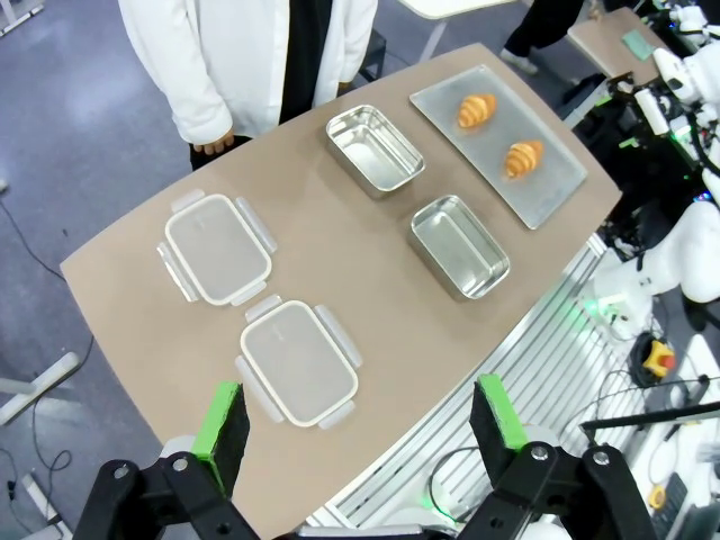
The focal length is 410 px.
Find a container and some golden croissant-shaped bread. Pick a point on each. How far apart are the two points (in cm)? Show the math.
Container: at (368, 145), depth: about 80.4 cm
Golden croissant-shaped bread: at (478, 107), depth: about 85.9 cm
Gap across the image: about 28.4 cm
Depth gap = 85.9 - 80.4 = 5.5 cm
Total distance = sqrt(gap across the image^2 + depth gap^2) = sqrt(28.4^2 + 5.5^2) = 28.9 cm
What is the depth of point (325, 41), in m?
0.732
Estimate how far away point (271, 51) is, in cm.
61.6
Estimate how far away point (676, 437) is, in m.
0.863
